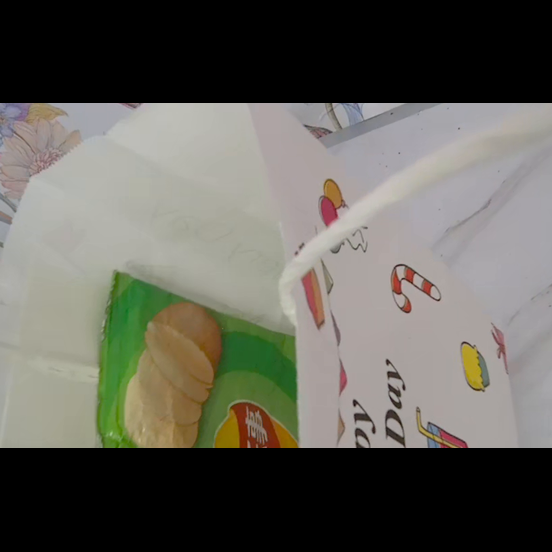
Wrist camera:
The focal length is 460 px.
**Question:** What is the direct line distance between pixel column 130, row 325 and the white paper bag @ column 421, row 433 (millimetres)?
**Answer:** In the real scene, pixel column 130, row 325 and the white paper bag @ column 421, row 433 are separated by 132 mm, point to point.

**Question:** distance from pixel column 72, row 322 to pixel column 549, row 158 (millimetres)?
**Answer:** The distance separating pixel column 72, row 322 and pixel column 549, row 158 is roughly 424 mm.

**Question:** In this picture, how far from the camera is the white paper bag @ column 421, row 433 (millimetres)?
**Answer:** The distance between the lens and the white paper bag @ column 421, row 433 is 164 mm.

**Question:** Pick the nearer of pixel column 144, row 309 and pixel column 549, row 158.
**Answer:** Of pixel column 144, row 309 and pixel column 549, row 158, the one in front from the camera's view is pixel column 144, row 309.

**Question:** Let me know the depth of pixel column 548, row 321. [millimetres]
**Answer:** Seen from the camera, pixel column 548, row 321 lies at a depth of 350 mm.

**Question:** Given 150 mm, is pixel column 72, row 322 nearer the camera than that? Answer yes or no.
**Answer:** no

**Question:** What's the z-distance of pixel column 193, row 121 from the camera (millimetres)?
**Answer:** The estimated depth of pixel column 193, row 121 from the camera is 167 mm.

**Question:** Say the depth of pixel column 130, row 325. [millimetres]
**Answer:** Measured from the camera, pixel column 130, row 325 is 208 mm away.

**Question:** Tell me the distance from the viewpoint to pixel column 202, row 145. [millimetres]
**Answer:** From the lens, pixel column 202, row 145 is about 176 mm away.

